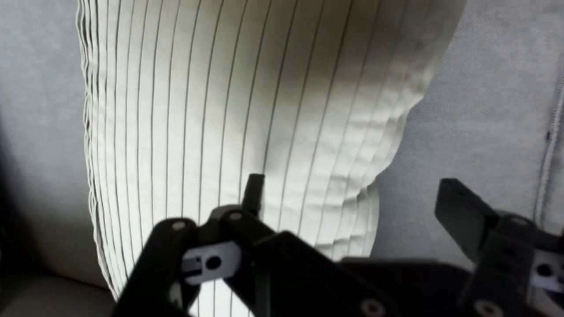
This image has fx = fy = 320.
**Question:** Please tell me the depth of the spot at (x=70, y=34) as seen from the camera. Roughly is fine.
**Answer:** 16 inches.

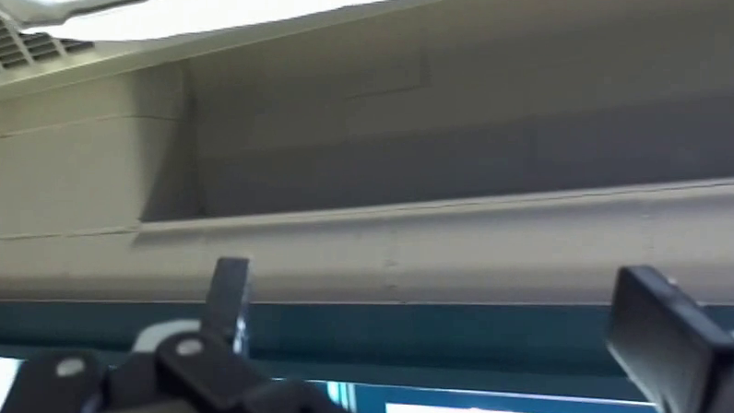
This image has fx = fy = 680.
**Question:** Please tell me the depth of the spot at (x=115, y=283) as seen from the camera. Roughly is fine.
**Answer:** 33 inches.

